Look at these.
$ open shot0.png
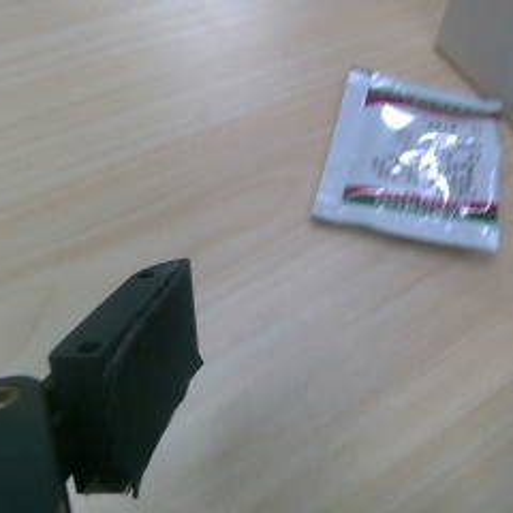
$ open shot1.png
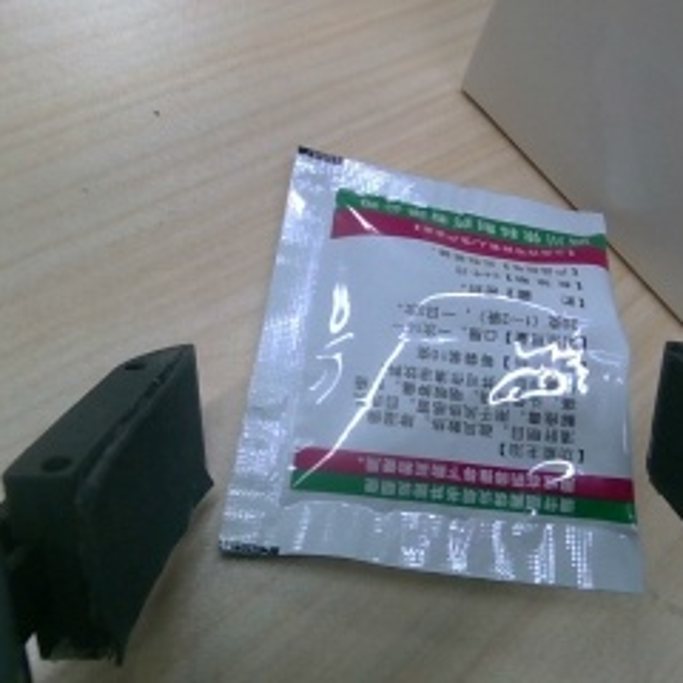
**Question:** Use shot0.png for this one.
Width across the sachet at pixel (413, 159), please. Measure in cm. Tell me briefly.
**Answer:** Close to 6.9cm.

